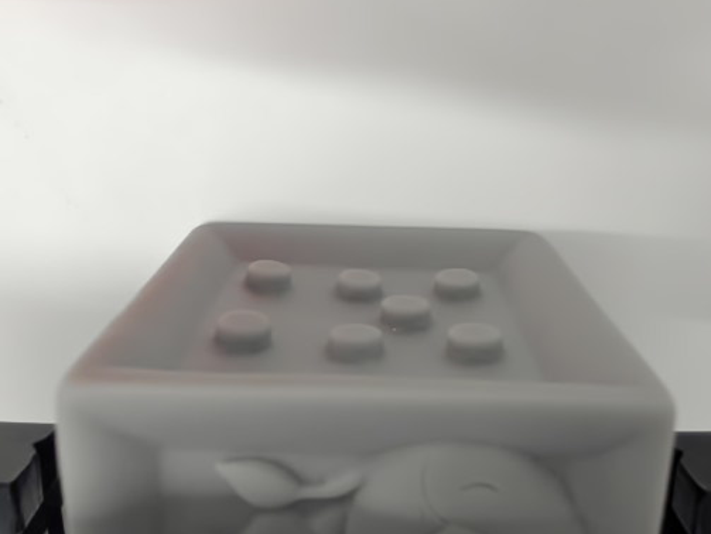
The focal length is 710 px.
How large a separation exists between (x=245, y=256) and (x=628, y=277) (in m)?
0.060

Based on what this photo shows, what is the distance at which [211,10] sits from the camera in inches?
4.07

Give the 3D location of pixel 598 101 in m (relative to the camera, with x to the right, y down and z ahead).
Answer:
(0.036, -0.025, 0.105)

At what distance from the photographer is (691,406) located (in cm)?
11.9

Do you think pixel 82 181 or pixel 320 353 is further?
pixel 82 181

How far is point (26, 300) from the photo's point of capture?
0.118 m

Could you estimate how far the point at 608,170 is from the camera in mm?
108

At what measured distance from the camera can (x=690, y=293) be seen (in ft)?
0.373

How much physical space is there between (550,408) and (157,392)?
37 mm

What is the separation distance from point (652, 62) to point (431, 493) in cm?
7.1

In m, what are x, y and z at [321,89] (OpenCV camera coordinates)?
(-0.005, -0.026, 0.106)

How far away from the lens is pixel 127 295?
117 millimetres

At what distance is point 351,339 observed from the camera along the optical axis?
78mm

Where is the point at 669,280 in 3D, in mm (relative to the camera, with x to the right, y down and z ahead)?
(50, 2, 113)

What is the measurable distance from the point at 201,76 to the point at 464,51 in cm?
3.9

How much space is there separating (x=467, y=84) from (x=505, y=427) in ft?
0.185

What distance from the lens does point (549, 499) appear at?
7.0cm

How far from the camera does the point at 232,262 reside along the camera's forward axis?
106 mm

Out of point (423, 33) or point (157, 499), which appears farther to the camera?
point (423, 33)

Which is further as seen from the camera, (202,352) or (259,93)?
(259,93)

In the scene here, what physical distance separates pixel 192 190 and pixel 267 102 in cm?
1.8
